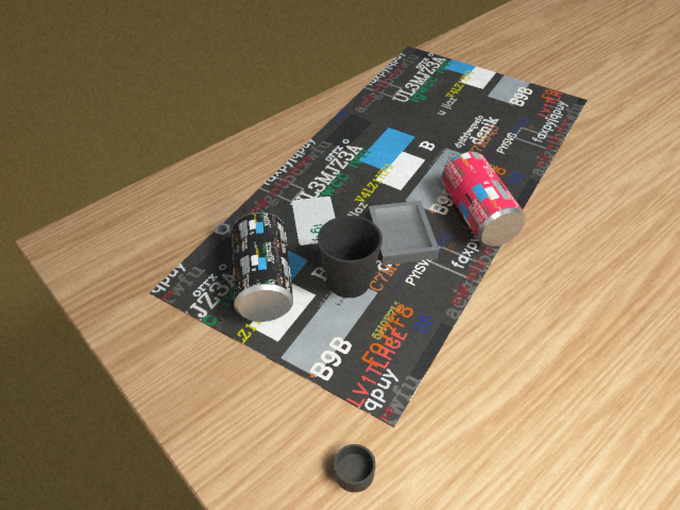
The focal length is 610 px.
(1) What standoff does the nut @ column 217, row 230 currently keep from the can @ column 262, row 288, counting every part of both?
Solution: approximately 30mm
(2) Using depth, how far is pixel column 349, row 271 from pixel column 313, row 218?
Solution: approximately 162mm
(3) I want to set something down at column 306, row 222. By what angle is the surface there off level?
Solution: approximately 0 deg
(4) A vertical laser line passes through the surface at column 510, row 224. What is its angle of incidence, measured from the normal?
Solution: approximately 90 deg
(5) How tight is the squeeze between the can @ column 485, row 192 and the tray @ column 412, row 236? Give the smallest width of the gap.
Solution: approximately 39mm
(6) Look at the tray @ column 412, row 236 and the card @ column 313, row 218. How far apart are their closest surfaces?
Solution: approximately 45mm
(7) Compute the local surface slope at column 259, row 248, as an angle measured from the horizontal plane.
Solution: approximately 2 deg
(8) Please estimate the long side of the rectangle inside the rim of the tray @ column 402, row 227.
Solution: approximately 78mm
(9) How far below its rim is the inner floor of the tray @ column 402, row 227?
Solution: approximately 10mm
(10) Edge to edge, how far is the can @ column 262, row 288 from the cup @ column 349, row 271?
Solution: approximately 39mm
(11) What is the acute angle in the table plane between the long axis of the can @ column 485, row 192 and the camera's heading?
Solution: approximately 17 deg
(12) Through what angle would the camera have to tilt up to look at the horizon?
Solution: approximately 48 deg
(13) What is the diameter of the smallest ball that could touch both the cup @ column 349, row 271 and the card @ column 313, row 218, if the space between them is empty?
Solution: approximately 44mm
